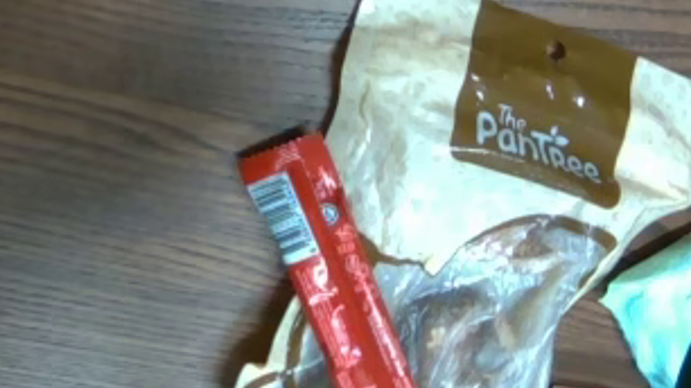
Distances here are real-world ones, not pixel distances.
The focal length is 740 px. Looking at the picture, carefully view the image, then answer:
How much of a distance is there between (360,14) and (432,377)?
14.1 centimetres

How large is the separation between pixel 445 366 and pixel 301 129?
10.6cm

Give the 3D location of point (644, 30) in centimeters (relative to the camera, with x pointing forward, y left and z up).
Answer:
(29.4, -11.6, 6.5)

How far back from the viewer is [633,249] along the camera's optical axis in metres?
0.32

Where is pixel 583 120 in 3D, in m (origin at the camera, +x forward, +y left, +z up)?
(0.282, -0.088, 0.028)

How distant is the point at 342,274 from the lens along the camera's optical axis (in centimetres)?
27.5

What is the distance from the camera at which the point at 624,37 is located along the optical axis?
294 mm

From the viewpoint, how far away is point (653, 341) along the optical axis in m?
0.32

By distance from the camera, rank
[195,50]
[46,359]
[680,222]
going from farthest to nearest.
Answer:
[680,222] → [46,359] → [195,50]

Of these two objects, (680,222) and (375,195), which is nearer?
(375,195)

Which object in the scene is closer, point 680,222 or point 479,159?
point 479,159

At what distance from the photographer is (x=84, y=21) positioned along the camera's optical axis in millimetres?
249

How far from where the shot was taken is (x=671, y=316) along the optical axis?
0.32m

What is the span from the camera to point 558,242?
0.948ft

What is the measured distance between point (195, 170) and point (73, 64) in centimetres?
6.0

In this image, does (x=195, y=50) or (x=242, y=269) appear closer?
(x=195, y=50)

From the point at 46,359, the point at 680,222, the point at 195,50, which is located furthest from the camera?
the point at 680,222

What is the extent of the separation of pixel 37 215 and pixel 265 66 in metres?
0.10

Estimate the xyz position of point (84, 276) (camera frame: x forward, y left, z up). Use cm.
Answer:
(28.0, 10.2, -3.2)

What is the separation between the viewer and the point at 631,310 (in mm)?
318

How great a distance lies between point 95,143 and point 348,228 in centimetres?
9.9

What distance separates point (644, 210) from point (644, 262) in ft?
0.10

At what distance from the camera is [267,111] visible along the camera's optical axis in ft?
0.90
